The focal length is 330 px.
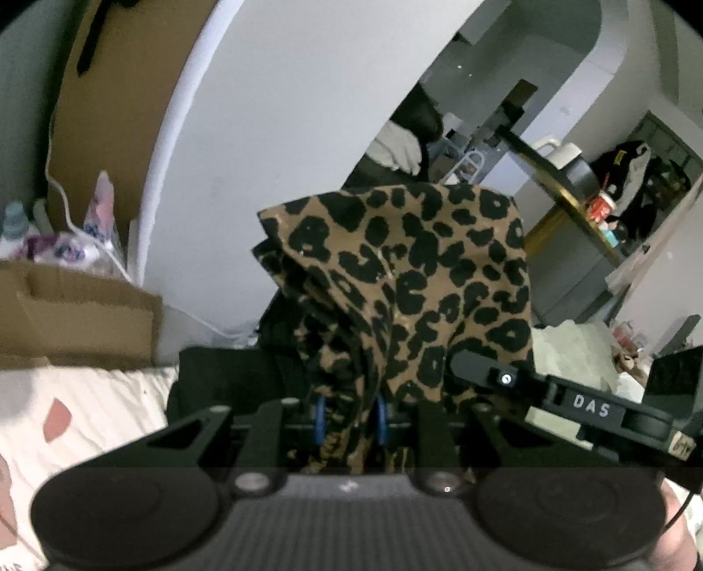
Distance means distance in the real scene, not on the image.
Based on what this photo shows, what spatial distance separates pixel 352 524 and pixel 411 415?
0.05 meters

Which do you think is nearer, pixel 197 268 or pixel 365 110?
pixel 365 110

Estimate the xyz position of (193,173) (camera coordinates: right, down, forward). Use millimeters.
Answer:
(-187, -163, 318)

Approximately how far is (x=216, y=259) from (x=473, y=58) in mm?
3472

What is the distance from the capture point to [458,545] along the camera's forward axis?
41 mm

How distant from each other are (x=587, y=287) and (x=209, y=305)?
2.55 m

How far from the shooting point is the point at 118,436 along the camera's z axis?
390mm

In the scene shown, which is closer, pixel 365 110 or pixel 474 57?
pixel 365 110

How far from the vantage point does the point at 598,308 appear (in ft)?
6.22

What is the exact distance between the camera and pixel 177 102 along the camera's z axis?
1.090 feet

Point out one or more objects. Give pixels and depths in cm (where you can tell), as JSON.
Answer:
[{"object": "cardboard box", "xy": [74, 307]}, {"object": "broad white wall panel", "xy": [273, 131], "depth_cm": 32.4}, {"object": "white patterned bedsheet", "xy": [88, 417], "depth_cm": 37.3}]

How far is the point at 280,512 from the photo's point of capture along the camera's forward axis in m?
0.05

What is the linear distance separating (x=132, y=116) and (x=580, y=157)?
1090 millimetres

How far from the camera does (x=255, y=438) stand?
0.07 m

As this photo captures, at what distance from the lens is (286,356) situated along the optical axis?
63.6 cm

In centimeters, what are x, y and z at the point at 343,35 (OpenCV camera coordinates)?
(-1.1, -29.8, 25.0)

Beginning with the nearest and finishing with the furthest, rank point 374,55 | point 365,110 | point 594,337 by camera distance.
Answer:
point 374,55 → point 365,110 → point 594,337

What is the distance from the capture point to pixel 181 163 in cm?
30.0
